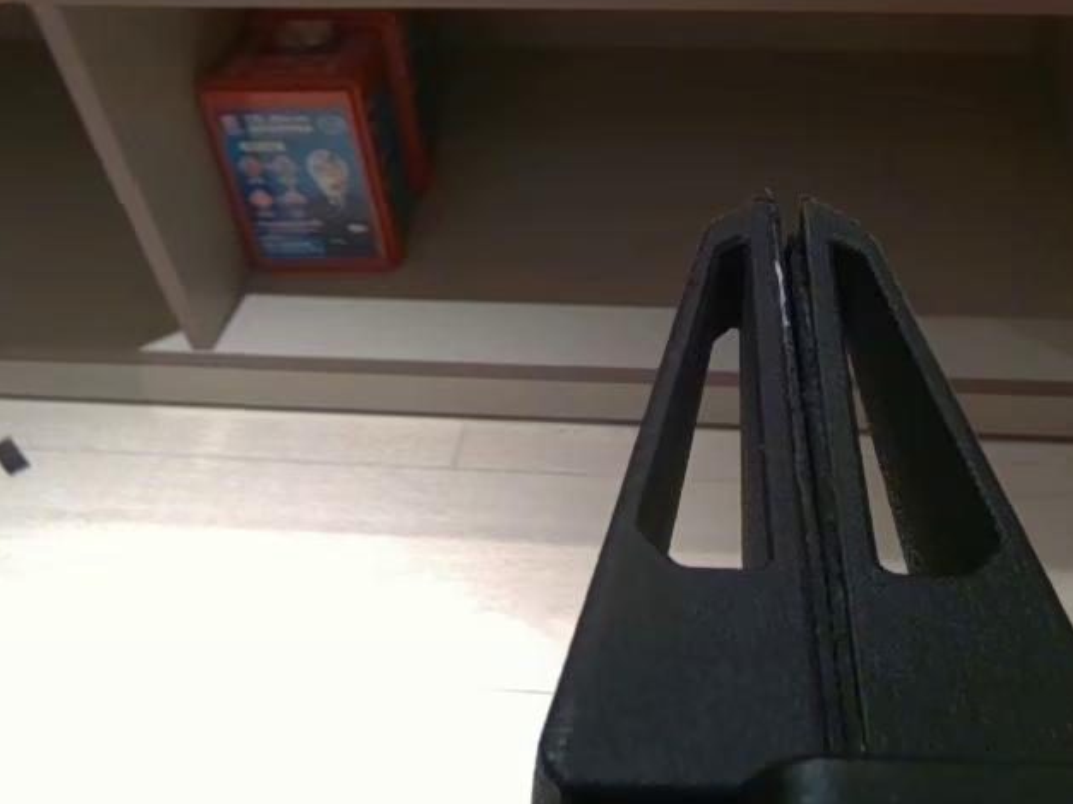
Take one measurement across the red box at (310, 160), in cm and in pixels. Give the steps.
True size ~ 19.5 cm
Endpoints: (286, 54), (335, 269)
Size in the image = sqrt((335 - 286)**2 + (269 - 54)**2) = 221 px
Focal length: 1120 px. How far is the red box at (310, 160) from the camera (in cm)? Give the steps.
Distance = focal length * true size / size in the image = 1120 * 19.5 / 221 = 98.8 cm
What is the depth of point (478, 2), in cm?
71.4
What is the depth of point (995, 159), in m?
1.109
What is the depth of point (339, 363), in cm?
94.6
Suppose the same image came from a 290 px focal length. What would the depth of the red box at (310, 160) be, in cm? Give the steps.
Distance = focal length * true size / size in the image = 290 * 19.5 / 221 = 25.6 cm
